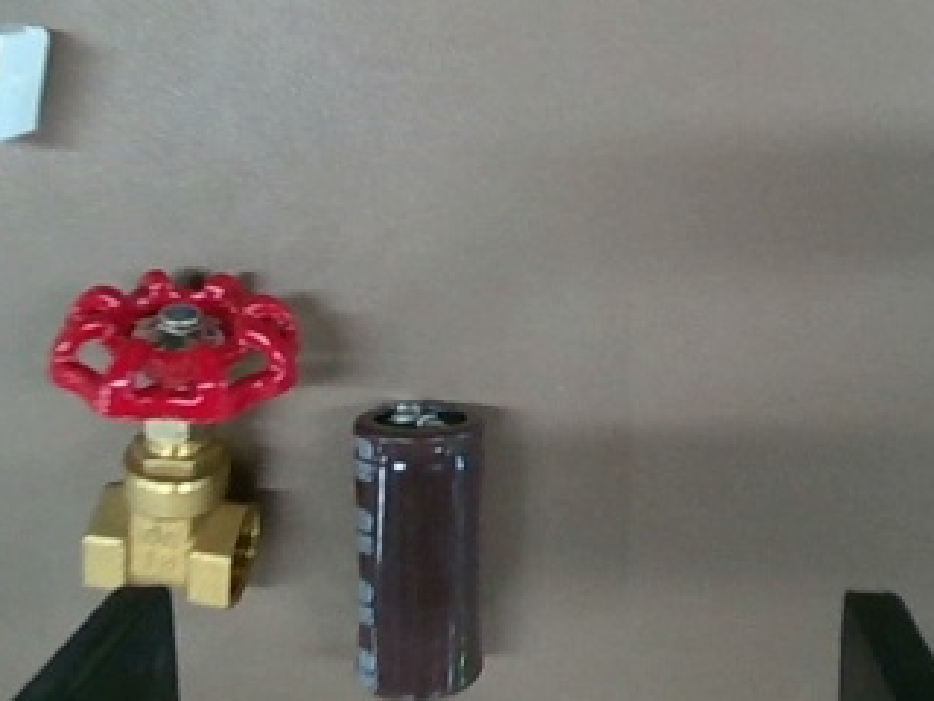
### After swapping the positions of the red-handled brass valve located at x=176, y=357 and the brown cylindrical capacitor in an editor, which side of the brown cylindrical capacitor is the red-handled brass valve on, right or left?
Right.

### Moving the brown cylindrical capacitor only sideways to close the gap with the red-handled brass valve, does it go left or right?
Left.

